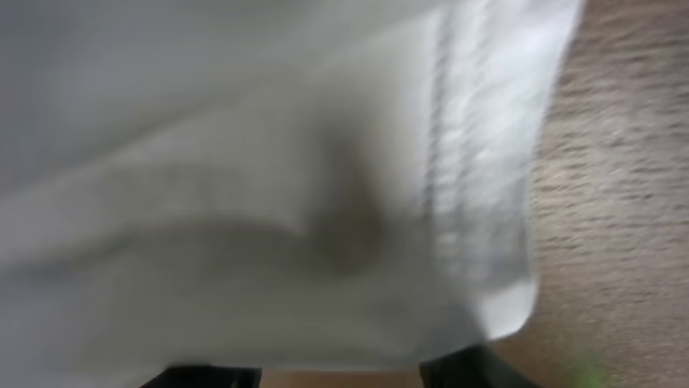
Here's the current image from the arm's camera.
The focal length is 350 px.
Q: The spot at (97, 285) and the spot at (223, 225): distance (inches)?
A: 1.7 in
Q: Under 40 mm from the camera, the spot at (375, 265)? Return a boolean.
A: false
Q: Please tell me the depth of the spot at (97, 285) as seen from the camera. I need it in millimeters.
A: 93 mm
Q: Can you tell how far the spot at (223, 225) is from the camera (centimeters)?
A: 8.1 cm
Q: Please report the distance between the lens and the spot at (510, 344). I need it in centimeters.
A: 9.9 cm
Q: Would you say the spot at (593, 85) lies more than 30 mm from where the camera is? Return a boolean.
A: true
